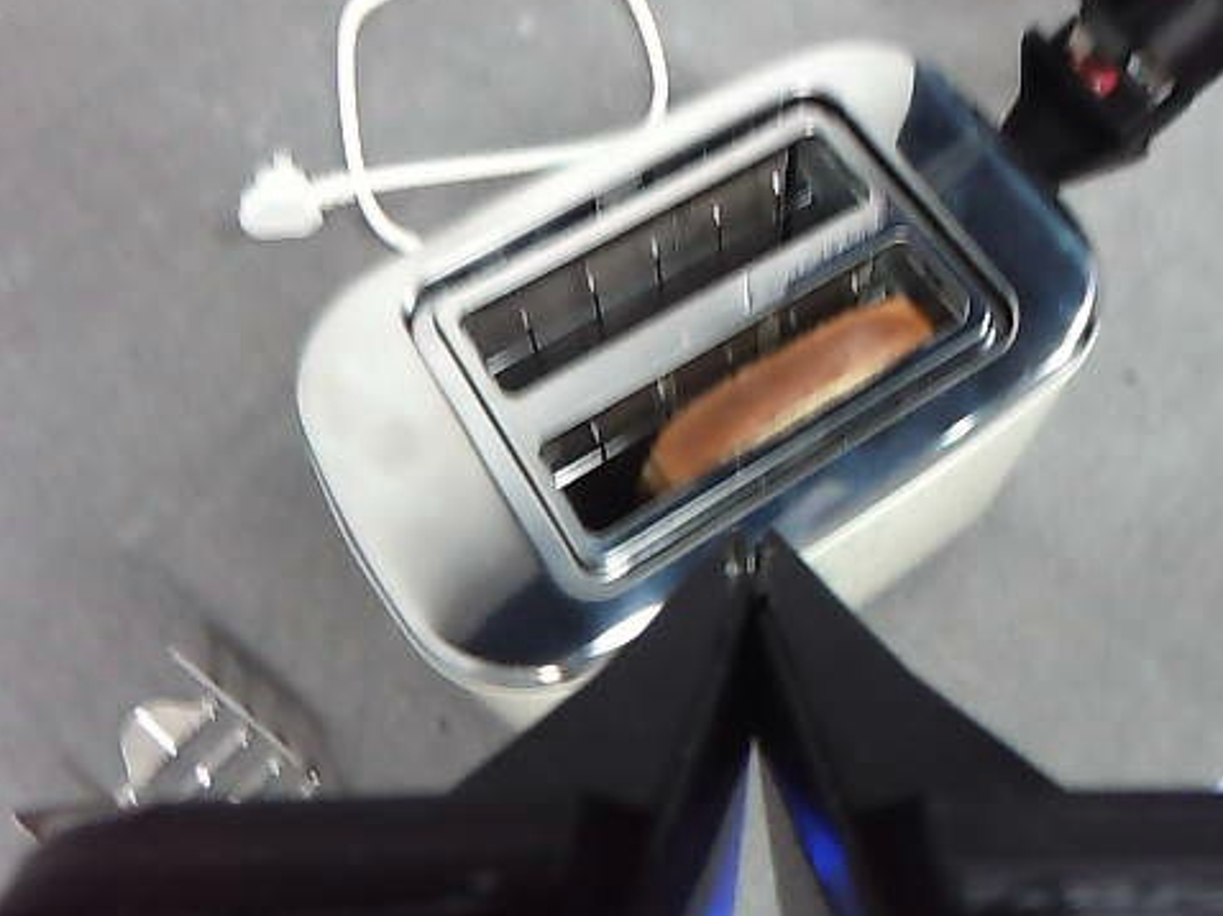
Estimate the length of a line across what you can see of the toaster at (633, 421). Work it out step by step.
True size ≈ 25.1 cm
Edges: (357, 557), (1064, 209)
Size in pixels = √((1064 - 357)² + (557 - 209)²) = 788 px
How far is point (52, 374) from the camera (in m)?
0.555
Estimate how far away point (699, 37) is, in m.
0.652
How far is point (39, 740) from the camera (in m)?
0.481
